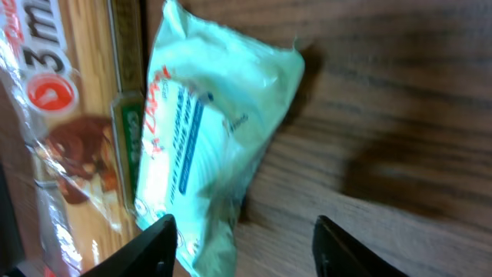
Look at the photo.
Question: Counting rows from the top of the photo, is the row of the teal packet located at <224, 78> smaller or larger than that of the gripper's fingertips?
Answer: smaller

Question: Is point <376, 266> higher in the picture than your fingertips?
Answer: no

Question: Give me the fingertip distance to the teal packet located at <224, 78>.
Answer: 0.060m

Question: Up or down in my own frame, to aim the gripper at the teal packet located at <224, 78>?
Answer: up

